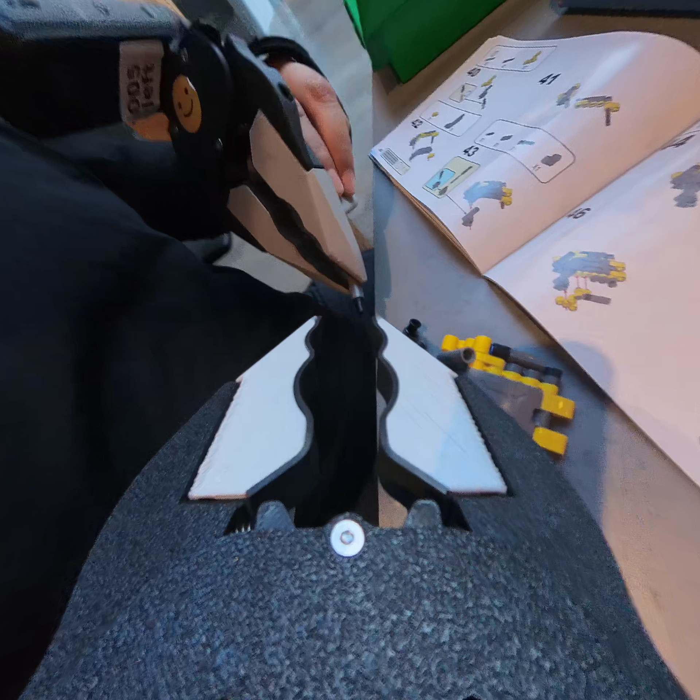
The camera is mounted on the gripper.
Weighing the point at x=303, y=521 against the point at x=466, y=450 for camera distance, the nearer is the point at x=466, y=450.
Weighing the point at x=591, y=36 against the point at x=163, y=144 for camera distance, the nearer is the point at x=591, y=36.
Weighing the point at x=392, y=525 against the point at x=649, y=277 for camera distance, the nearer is the point at x=649, y=277.
